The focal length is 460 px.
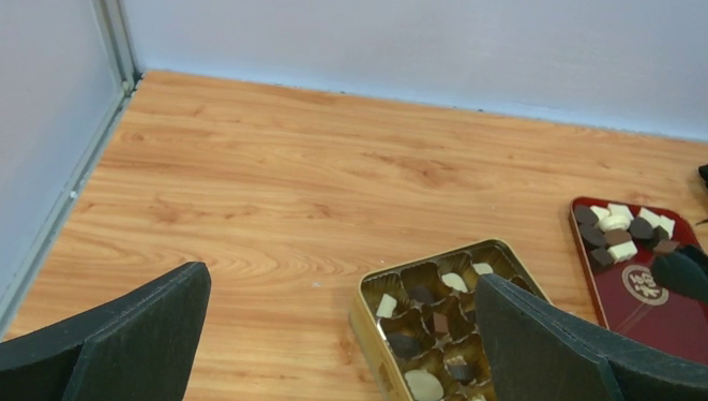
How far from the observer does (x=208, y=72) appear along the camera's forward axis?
0.727 m

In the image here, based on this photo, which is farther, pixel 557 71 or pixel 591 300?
pixel 557 71

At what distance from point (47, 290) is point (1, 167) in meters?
0.135

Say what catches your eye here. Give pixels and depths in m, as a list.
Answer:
- gold tin [379, 358]: 0.419 m
- red tray [695, 329]: 0.527 m

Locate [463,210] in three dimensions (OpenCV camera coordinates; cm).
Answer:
(14.2, 1.4, 60.4)

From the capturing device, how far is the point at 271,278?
19.56 inches

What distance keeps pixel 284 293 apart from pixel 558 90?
547 millimetres

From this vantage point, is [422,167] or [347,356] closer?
[347,356]

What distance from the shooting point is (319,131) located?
2.193ft

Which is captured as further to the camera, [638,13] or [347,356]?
[638,13]

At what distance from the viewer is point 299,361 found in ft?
1.442

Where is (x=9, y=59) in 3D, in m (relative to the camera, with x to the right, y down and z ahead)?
(-0.353, -0.144, 0.467)

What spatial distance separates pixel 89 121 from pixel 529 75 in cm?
64.9

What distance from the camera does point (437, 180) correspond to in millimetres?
633

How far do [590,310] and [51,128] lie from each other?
668mm

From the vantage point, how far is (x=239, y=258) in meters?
0.508

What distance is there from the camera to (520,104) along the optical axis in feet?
2.509

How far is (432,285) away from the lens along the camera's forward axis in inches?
18.97
